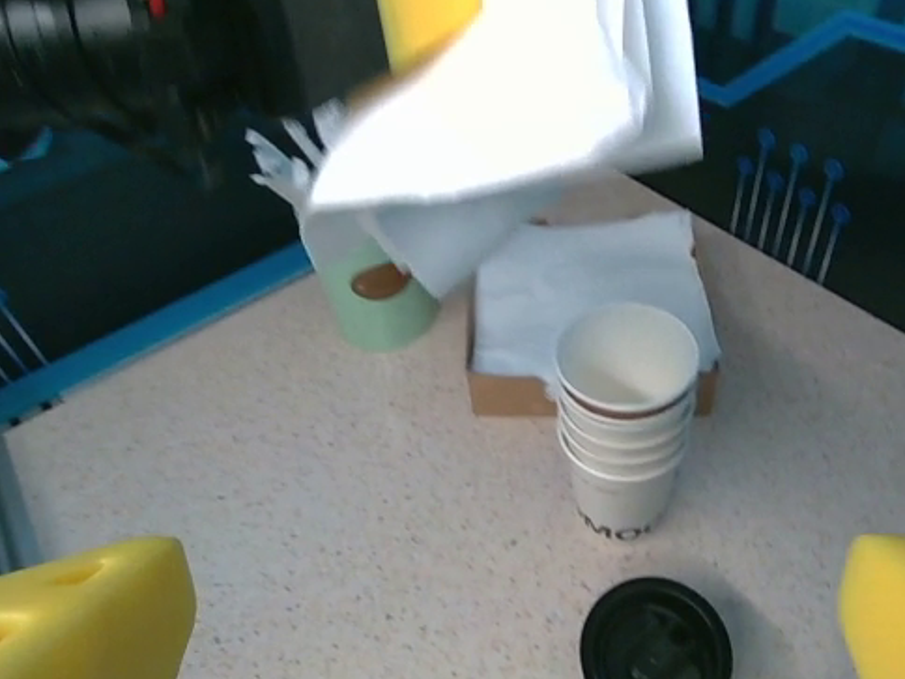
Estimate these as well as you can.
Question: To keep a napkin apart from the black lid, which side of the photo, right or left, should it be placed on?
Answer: left

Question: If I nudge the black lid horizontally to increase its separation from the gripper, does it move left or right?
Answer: right

